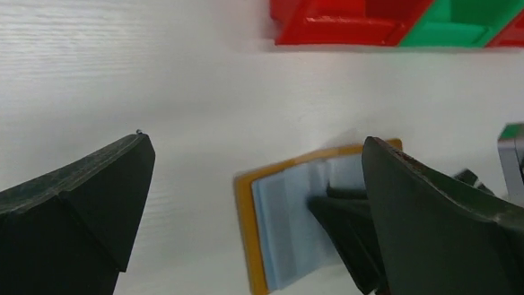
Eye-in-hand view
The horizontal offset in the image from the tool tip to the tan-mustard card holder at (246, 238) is 1.3 cm to the left.
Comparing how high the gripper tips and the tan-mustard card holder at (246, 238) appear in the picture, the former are higher.
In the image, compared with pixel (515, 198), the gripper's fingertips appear higher.
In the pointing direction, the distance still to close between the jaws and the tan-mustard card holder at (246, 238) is 2.7 cm.
